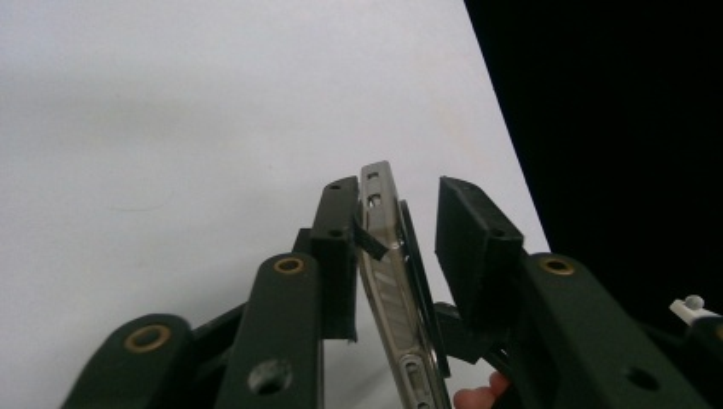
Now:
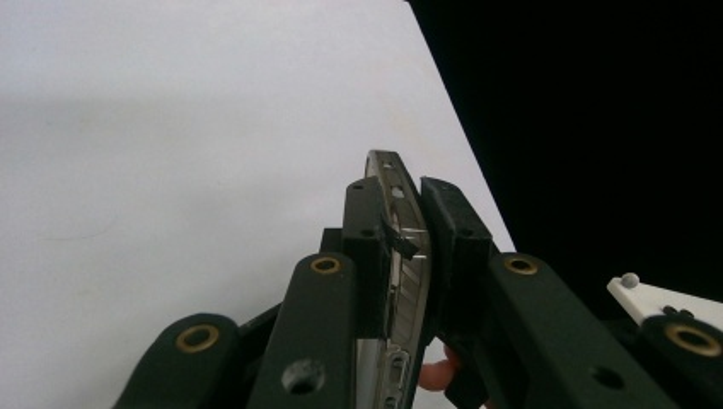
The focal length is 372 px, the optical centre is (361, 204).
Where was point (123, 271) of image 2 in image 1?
[176, 247]
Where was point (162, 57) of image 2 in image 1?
[224, 38]
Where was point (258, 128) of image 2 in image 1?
[309, 116]
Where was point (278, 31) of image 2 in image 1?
[334, 19]
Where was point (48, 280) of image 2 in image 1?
[108, 249]
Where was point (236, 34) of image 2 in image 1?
[294, 20]
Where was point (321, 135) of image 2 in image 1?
[369, 127]
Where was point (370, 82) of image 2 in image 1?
[420, 77]
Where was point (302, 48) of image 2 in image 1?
[356, 38]
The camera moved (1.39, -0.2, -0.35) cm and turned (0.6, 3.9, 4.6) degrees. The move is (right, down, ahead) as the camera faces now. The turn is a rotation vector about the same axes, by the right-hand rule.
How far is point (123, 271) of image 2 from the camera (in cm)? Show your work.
Match in image 1: (176, 247)
Lens distortion: small
Corrected for the turn = (176, 247) rotated by (-0.6, -3.9, -4.6) degrees = (147, 269)
Parallax in x = 147 - 123 = 24 px
Pixels from centre = 147 - 361 = -214 px
Depth = (focal length * move right - pixels from centre * move ahead) / parallax = (372 * 1.39 - (-214) * (-0.35)) / 24 = (517.08 - 74.9) / 24 = 442.18 / 24 = 18.4 cm
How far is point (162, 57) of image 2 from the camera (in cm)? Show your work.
Match in image 1: (224, 38)
Lens distortion: small
Corrected for the turn = (224, 38) rotated by (-0.6, -3.9, -4.6) degrees = (182, 51)
Parallax in x = 182 - 162 = 20 px
Pixels from centre = 182 - 361 = -179 px
Depth = (focal length * move right - pixels from centre * move ahead) / parallax = (372 * 1.39 - (-179) * (-0.35)) / 20 = (517.08 - 62.65) / 20 = 454.43 / 20 = 22.7 cm
